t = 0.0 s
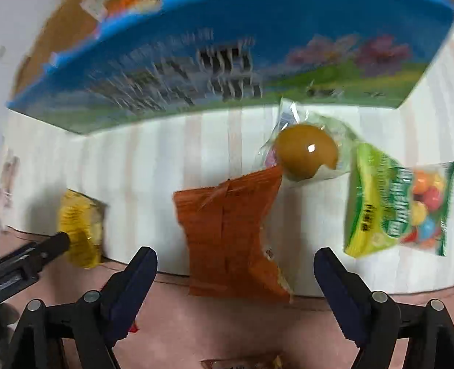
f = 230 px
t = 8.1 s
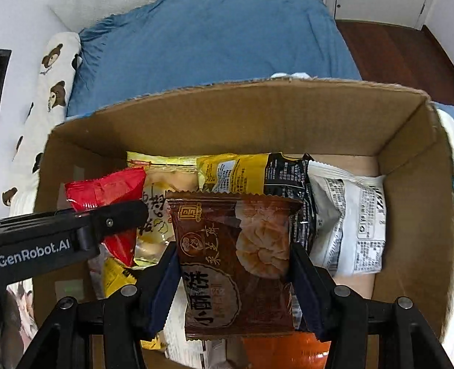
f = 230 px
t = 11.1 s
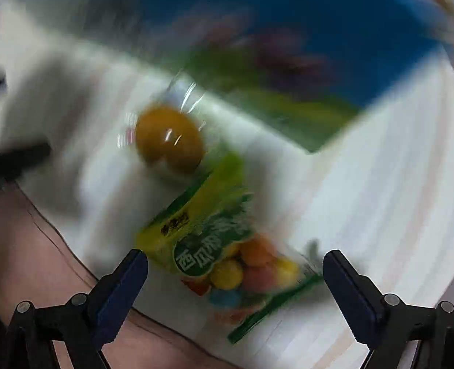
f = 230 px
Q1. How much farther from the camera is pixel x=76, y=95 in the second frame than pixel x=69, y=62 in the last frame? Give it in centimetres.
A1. 82.6 cm.

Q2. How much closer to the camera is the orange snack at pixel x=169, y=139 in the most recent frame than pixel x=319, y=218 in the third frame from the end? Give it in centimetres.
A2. 3.7 cm.

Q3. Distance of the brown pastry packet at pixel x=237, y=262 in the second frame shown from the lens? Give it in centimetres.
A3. 10.0 cm.

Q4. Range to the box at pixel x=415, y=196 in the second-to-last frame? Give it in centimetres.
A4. 12.6 cm.

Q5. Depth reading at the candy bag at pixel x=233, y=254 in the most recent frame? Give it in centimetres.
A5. 11.4 cm.

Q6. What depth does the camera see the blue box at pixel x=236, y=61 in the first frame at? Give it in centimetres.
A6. 11.6 cm.

